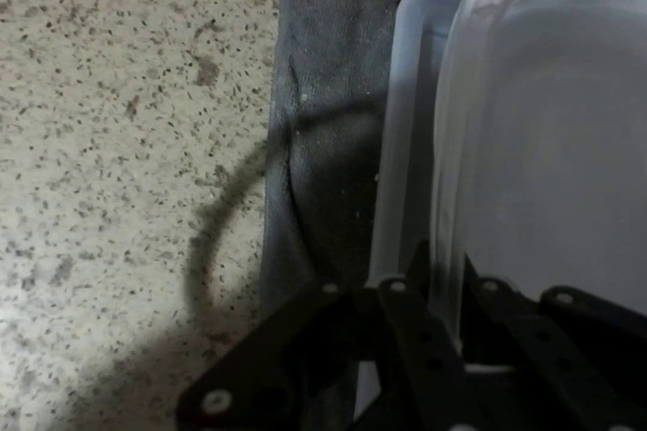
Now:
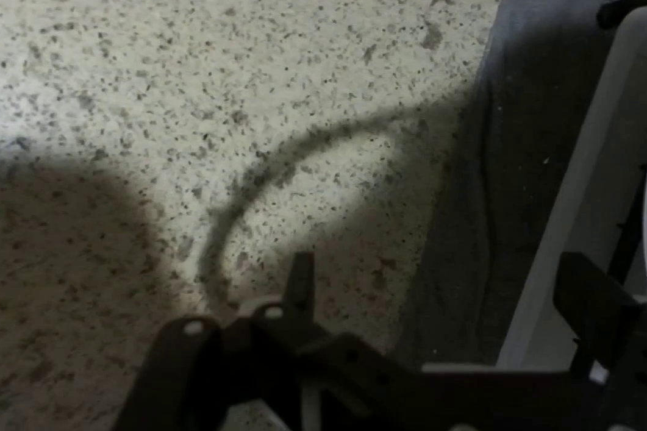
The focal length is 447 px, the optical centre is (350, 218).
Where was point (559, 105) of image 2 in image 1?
[376, 108]
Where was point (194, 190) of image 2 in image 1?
out of view
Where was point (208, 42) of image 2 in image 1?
out of view
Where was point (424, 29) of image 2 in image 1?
[193, 62]
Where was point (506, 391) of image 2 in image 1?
on the gripper
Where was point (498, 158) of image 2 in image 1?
[313, 185]
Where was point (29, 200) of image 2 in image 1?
out of view
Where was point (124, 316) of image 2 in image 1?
out of view
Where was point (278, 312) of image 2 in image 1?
on the gripper
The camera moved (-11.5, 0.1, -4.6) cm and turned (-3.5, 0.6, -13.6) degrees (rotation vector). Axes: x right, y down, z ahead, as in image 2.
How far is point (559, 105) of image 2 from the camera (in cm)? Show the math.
In image 1: (376, 108)
Lens distortion: small
Corrected for the turn = (376, 108) rotated by (3.5, -0.6, 13.6) degrees = (401, 88)
Disparity in x = 401 - 559 = -158 px
Pixels from centre = 401 - 350 = 51 px
Depth = (focal length * move right - pixels from centre * move ahead) / disparity = (447 * (-11.5) - 51 * (-4.6)) / (-158) = (-5140.5 - (-234.6)) / (-158) = -4905.9 / (-158) = 31.0 cm
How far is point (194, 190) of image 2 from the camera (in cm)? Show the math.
In image 1: out of view, so can't triangulate
Estimated depth ≈ 27.0 cm
